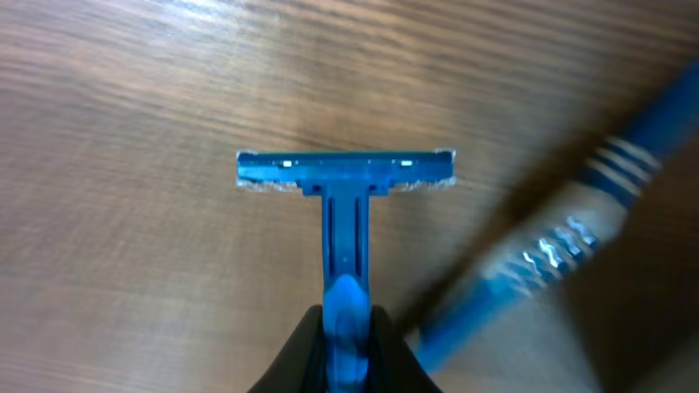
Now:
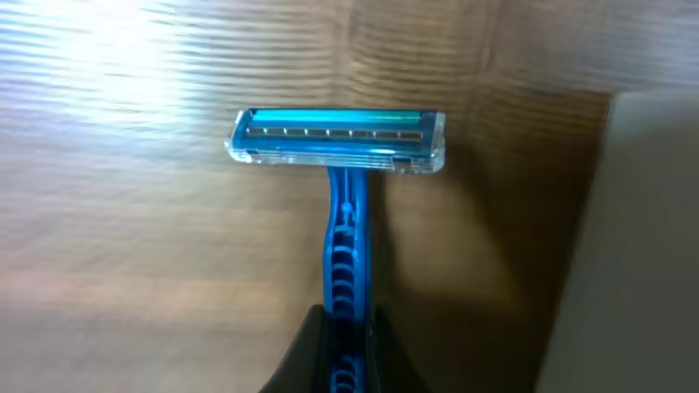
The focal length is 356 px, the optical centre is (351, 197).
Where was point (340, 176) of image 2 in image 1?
moved
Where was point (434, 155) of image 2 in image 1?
moved
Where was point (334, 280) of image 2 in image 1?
moved
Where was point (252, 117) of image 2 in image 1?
moved
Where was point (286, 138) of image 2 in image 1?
moved
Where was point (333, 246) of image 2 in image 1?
moved
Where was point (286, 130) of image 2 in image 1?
moved
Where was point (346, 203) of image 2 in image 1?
moved
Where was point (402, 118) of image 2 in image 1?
moved
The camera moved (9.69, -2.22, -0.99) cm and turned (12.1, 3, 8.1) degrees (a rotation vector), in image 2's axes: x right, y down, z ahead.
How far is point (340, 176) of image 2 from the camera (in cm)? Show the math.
Same point in image 1: it moved, so can't triangulate
Estimated depth: about 8.7 cm
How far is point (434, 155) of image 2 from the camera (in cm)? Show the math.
Same point in image 1: it moved, so can't triangulate
Estimated depth: about 7.2 cm
